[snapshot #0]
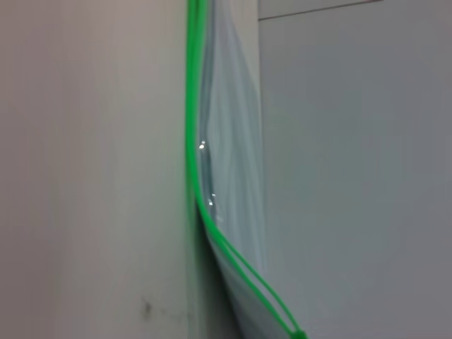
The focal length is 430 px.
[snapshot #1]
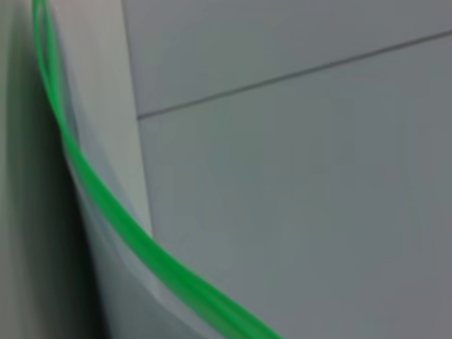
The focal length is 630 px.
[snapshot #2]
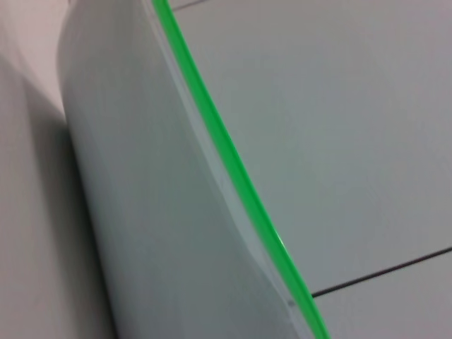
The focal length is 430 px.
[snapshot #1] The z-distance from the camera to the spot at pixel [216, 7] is 0.572 meters.
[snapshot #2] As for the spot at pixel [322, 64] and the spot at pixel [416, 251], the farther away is the spot at pixel [322, 64].
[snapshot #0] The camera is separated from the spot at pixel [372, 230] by 0.456 meters.
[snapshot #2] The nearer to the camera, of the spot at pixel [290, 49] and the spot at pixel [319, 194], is the spot at pixel [319, 194].
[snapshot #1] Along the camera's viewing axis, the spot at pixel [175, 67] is 0.570 meters out.
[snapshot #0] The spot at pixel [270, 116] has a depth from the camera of 0.521 meters.
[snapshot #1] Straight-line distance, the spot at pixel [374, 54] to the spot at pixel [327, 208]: 0.131 meters.
